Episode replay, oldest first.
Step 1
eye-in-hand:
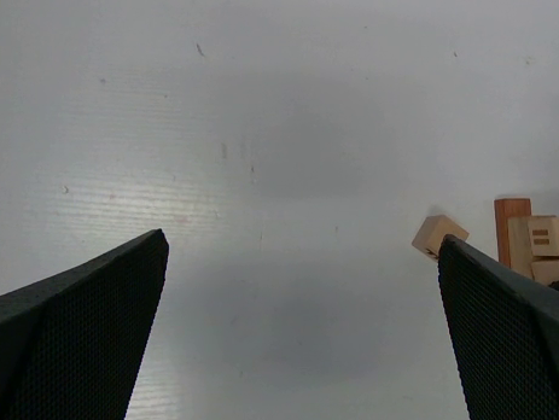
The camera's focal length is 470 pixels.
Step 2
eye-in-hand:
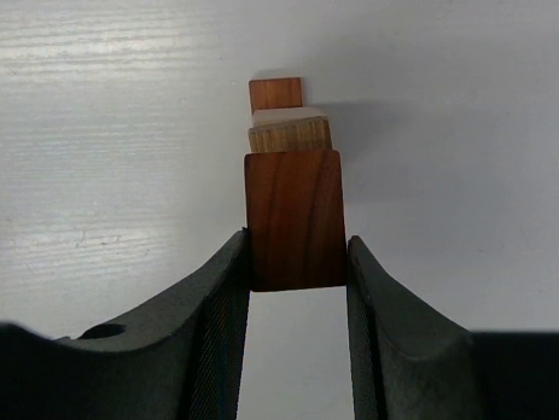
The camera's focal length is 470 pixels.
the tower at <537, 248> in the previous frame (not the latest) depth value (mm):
372
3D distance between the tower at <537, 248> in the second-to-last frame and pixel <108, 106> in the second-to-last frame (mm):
365
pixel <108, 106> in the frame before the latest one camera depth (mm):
379
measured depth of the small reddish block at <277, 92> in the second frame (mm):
270
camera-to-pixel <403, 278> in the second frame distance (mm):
327
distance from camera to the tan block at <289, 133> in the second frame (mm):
174
